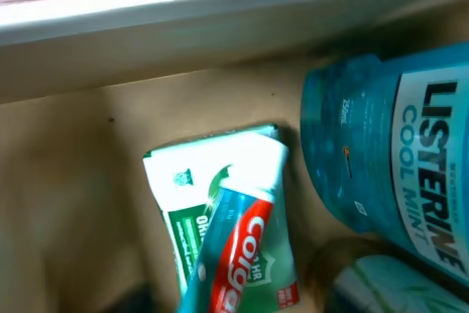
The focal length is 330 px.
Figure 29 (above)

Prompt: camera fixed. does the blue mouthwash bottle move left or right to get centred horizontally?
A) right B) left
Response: B) left

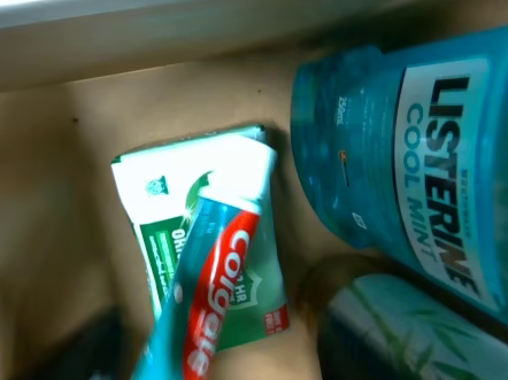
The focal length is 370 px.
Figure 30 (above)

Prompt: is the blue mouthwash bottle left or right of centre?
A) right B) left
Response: A) right

